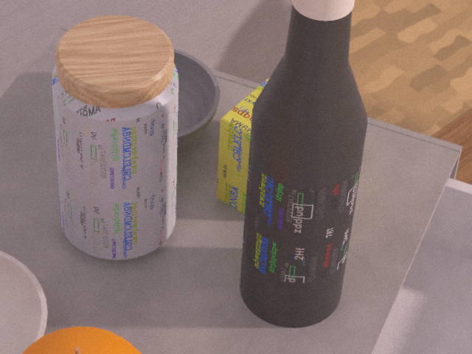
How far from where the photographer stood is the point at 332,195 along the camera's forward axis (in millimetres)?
733

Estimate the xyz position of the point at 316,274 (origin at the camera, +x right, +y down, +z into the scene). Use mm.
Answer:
(44, 54, 776)

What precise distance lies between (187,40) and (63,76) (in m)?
0.810

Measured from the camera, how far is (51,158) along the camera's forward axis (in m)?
0.894

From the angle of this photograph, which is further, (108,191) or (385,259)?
(385,259)

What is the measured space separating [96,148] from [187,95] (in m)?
0.171

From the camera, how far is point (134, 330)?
0.800 m

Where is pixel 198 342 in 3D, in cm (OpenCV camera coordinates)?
(-2.1, 9.4, 79.6)

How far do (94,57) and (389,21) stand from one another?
8.105 feet

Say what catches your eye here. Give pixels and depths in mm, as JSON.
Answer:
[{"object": "jar", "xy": [116, 136], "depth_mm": 756}]

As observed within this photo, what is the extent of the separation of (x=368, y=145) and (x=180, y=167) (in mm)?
124

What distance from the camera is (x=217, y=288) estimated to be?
82.4 cm

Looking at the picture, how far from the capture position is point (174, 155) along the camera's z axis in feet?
2.634

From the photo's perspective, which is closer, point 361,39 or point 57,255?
point 57,255

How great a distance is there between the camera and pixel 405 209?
87.6cm

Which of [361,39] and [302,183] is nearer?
[302,183]

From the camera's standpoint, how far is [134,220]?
0.807 meters

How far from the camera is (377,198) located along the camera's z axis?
0.882m
